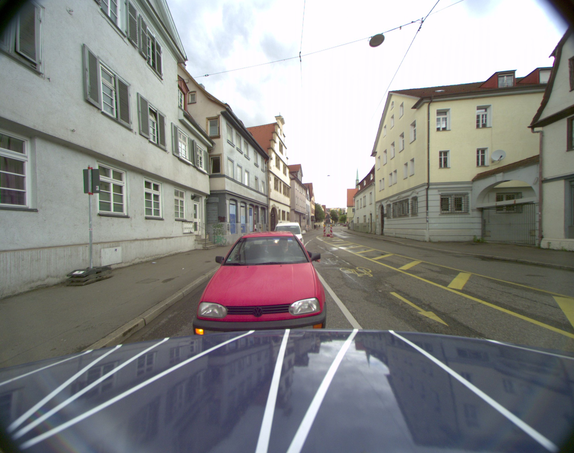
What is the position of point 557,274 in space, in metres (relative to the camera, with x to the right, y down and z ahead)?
(8.75, 1.49, 6.54)

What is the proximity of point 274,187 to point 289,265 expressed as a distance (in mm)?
22662

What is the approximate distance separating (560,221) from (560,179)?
2038 millimetres

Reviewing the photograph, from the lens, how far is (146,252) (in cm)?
803

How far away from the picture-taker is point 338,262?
887 centimetres

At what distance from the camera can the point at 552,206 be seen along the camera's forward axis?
398 inches

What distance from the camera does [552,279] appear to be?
5.96 metres

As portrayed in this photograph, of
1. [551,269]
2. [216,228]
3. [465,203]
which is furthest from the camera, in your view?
[465,203]

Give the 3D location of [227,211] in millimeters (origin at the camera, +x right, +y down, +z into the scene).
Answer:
(-4324, -1244, 14403)

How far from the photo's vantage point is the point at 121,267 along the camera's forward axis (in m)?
6.81

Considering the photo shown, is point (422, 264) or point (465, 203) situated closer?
point (422, 264)

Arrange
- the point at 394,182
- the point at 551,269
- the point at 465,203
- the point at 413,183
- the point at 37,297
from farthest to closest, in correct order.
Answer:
the point at 394,182 → the point at 413,183 → the point at 465,203 → the point at 551,269 → the point at 37,297

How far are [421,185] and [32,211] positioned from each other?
799 inches

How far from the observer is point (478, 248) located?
12.1 meters

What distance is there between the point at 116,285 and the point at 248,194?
1371cm

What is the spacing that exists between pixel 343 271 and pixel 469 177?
14971 millimetres

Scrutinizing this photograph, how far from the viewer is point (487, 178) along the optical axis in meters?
13.9

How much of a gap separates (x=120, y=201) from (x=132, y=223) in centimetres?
85

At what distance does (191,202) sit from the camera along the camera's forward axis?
1176cm

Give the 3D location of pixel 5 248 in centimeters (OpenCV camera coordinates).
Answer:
(-578, 41, 413)

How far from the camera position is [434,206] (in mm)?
15500

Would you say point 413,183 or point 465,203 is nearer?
point 465,203

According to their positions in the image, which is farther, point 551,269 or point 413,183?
point 413,183
